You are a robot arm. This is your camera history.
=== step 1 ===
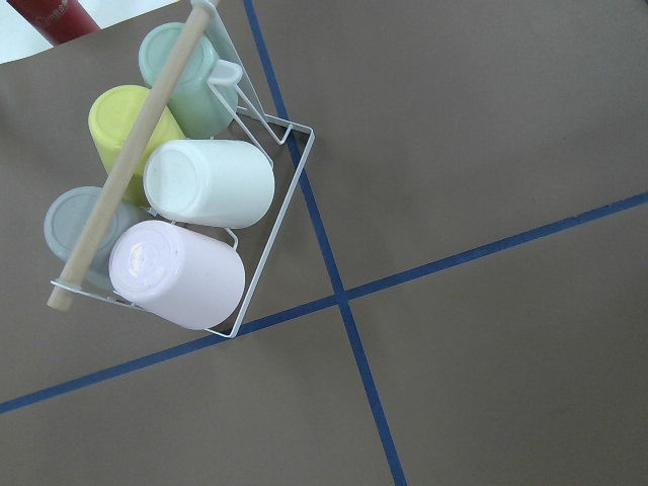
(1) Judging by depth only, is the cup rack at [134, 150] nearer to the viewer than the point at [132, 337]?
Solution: Yep
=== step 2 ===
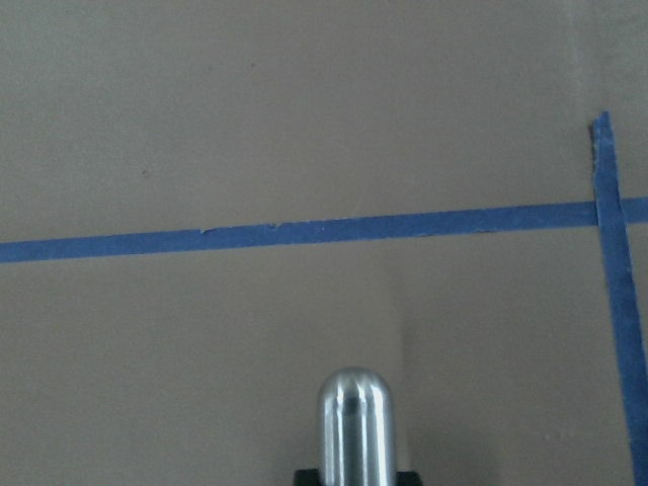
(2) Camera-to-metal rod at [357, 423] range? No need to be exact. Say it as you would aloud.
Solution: Six inches
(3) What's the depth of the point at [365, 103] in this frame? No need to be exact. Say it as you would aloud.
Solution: Eight inches
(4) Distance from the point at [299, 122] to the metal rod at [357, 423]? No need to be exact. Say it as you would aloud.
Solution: Five inches
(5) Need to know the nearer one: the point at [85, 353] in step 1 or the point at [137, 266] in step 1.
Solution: The point at [137, 266] in step 1
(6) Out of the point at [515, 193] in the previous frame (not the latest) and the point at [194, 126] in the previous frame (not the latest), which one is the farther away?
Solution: The point at [515, 193] in the previous frame (not the latest)
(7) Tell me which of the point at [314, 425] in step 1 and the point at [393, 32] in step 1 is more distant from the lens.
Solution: The point at [393, 32] in step 1
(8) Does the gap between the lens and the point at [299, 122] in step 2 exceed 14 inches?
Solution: Nope
